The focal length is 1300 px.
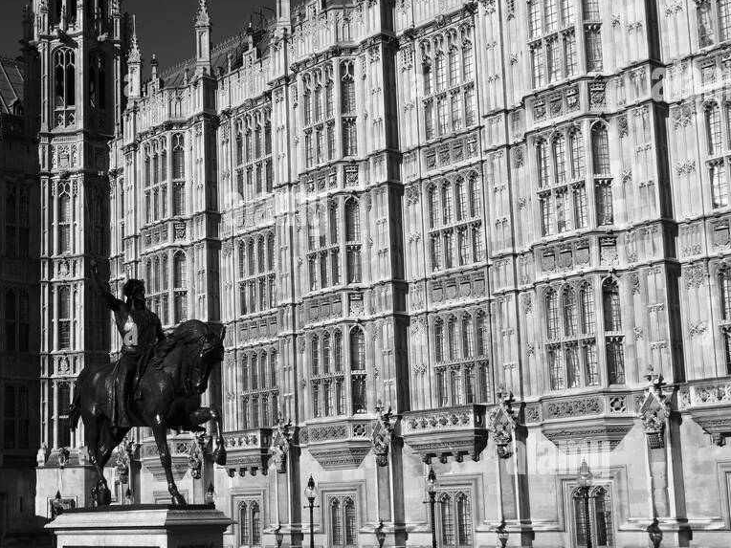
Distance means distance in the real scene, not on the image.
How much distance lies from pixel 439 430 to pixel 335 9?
1868cm

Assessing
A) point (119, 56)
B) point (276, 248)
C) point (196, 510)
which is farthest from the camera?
point (119, 56)

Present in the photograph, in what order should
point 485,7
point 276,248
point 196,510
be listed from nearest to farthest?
point 196,510
point 485,7
point 276,248

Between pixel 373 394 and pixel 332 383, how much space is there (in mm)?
2291

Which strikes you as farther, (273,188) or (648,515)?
(273,188)

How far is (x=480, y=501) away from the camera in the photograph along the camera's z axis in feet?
152

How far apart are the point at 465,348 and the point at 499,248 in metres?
4.22

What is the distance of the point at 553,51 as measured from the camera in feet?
149

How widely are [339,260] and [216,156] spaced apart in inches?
466

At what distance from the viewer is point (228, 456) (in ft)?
186

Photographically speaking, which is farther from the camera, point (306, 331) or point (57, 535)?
point (306, 331)

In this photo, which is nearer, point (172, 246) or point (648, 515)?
point (648, 515)

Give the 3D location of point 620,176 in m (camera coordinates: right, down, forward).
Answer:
(8.27, -3.18, 42.91)

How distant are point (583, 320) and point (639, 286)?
243cm

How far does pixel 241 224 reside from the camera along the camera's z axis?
5957 centimetres

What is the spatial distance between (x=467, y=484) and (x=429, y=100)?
14947 mm

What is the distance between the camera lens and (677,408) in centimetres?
4066

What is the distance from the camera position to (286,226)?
5603 cm

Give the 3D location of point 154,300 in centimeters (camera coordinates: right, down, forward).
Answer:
(-1030, 131, 6306)

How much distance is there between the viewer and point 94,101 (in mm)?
67984

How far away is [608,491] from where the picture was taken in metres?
42.1

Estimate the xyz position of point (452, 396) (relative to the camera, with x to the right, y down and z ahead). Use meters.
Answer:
(3.20, 4.55, 48.72)

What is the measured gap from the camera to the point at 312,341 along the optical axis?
53710mm
